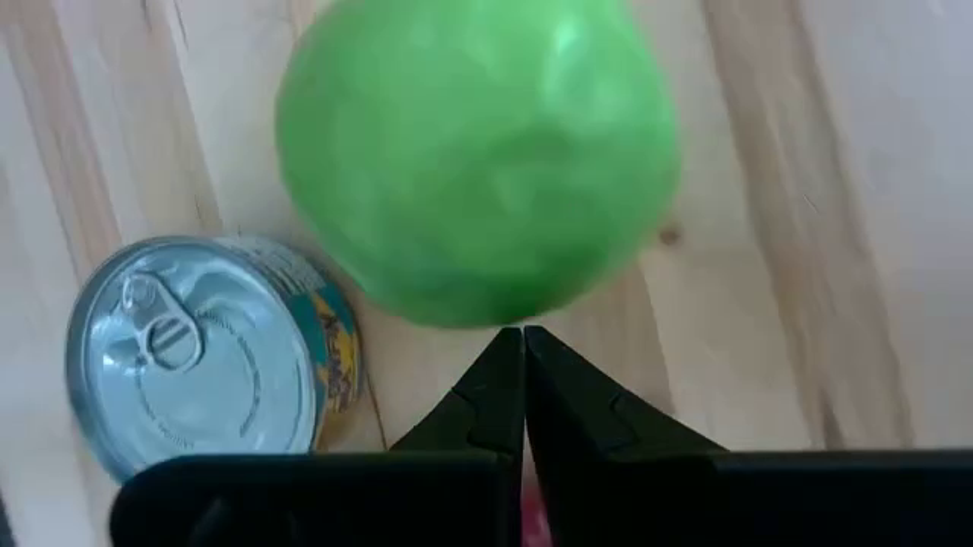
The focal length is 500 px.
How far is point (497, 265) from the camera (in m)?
0.086
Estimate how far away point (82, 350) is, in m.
0.151
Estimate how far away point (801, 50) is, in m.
0.130
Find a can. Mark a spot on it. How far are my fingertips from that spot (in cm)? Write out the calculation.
Where the fingertips would meet: pixel (531, 354), depth ≈ 10.9 cm
Can: pixel (215, 350), depth ≈ 14.5 cm
Ahead = object depth − fingertip depth = 14.5 − 10.9 = 3.6 cm
Right of the fingertips ≈ -8.9 cm
Down from the fingertips ≈ 0.5 cm
Distance = √(ahead² + right² + down²) = √(3.6² + (-8.9)² + 0.5²) = 9.6 cm
